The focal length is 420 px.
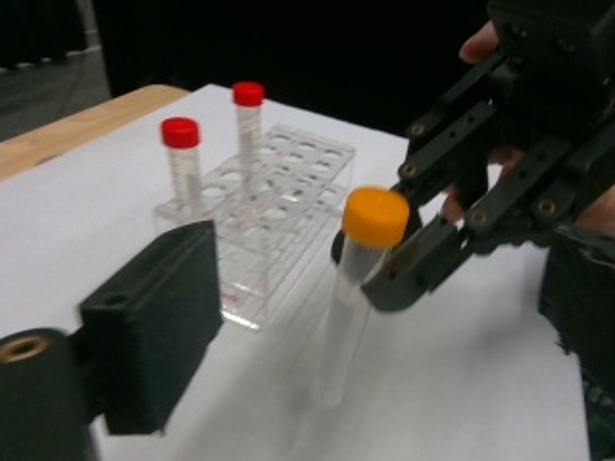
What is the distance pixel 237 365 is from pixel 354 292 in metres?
0.143

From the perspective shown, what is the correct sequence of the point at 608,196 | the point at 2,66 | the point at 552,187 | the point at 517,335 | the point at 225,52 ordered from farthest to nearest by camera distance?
the point at 2,66, the point at 225,52, the point at 517,335, the point at 608,196, the point at 552,187

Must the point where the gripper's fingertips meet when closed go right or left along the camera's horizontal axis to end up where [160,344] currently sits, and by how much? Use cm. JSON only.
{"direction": "left", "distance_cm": 4.5}

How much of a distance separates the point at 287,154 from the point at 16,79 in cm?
226.7

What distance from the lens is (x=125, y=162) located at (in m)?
0.439

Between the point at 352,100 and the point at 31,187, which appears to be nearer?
the point at 31,187

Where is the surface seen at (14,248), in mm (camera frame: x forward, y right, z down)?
(330, -218, 14)

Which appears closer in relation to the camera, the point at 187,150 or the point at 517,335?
the point at 187,150

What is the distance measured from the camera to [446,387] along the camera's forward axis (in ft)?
0.861

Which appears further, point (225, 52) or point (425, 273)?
point (225, 52)

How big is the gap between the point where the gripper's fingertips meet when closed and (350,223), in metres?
0.024

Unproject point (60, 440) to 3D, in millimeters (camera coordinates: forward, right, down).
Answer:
(51, -29, 25)

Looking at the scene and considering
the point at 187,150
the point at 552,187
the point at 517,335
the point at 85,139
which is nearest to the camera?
the point at 552,187

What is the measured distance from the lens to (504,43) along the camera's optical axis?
0.529 ft

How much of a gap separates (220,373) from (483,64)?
0.736ft

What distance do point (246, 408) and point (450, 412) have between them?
0.123 metres

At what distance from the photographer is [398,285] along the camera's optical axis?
0.470 feet

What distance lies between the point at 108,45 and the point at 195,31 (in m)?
0.299

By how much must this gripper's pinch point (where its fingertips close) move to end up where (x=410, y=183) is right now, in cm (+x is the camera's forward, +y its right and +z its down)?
(6.2, 2.5, -2.8)

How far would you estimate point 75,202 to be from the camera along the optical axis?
0.380m

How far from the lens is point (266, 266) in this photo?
0.260m

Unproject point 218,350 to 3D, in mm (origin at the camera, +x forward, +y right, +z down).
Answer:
(273, -57, 77)

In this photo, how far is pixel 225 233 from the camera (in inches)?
10.03

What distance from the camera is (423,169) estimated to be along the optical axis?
17.2 centimetres

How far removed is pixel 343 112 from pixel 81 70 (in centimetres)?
178.4

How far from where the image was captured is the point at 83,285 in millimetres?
307

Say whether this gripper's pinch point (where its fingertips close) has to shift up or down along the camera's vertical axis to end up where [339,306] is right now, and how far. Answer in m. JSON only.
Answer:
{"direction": "down", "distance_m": 0.021}
